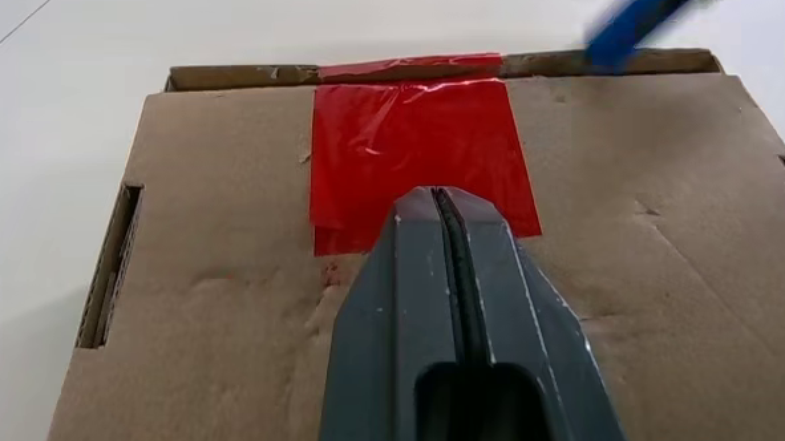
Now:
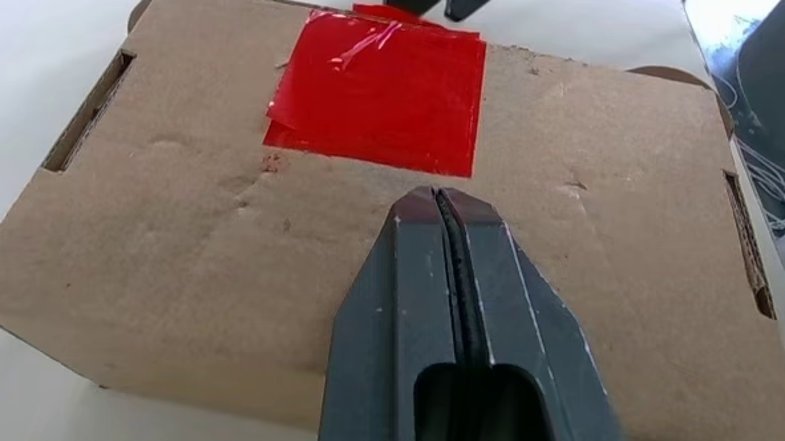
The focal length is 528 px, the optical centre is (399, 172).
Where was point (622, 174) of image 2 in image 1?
moved
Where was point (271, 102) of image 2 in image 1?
moved
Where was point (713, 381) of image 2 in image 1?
out of view
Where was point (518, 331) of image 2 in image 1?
on the gripper
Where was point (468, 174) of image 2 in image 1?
moved
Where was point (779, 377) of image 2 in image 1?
out of view
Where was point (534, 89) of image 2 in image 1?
moved
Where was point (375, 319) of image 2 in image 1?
on the gripper
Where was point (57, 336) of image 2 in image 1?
out of view
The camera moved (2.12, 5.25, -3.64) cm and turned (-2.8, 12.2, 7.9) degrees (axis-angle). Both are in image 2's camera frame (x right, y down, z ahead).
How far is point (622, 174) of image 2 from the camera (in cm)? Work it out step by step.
In image 1: it moved, so can't triangulate
Depth ~ 11.0 cm
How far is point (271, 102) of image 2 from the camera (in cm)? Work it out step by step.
In image 1: it moved, so can't triangulate
Depth ~ 11.0 cm
